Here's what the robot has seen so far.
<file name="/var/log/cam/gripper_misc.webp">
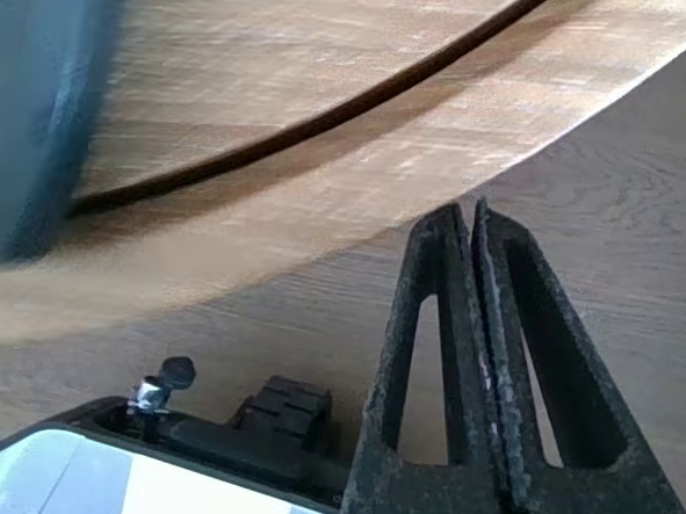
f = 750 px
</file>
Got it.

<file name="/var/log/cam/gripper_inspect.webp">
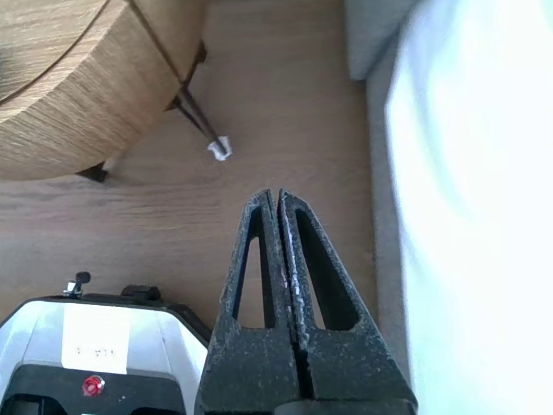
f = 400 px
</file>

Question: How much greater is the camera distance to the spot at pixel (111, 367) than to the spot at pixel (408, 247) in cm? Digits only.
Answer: 10.6

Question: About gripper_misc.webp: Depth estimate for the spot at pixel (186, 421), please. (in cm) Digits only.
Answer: 56.0

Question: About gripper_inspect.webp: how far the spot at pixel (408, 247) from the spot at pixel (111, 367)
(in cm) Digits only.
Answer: 48.0

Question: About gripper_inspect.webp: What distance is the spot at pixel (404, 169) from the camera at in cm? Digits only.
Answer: 47.8

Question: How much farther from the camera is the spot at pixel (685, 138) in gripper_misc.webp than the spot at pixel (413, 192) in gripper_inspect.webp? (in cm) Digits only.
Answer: 22.9

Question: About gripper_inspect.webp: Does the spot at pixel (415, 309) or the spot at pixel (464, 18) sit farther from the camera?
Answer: spot at pixel (415, 309)

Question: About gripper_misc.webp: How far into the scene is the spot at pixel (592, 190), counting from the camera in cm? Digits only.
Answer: 71.7

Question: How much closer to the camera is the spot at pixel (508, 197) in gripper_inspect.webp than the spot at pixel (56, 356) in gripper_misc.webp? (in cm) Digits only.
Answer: 51.0

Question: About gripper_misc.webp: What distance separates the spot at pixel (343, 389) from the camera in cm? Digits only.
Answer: 76.4

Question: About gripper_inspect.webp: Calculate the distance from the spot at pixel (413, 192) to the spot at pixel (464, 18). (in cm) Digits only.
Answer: 19.5

